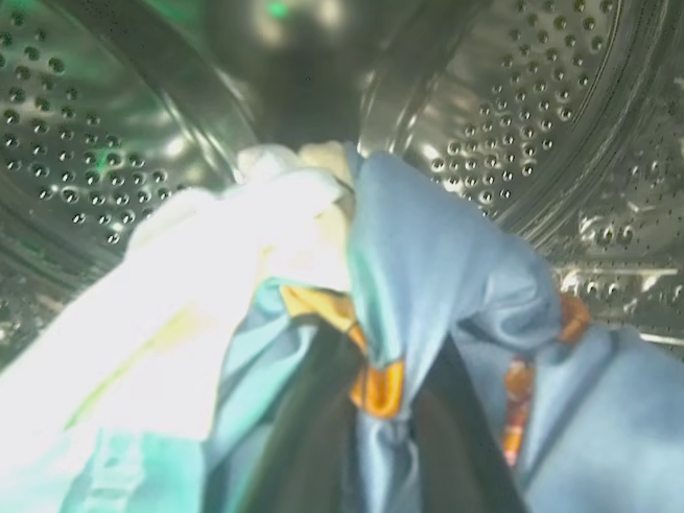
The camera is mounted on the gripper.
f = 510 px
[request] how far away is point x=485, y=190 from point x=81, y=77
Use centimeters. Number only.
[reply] 28.8
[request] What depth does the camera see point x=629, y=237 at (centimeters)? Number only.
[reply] 33.7
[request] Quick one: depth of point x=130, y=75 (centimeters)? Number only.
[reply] 32.0
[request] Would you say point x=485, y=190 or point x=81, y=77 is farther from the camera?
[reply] point x=485, y=190
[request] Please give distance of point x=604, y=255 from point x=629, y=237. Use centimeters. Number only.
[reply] 2.2
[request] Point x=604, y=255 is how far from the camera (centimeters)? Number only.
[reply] 35.1
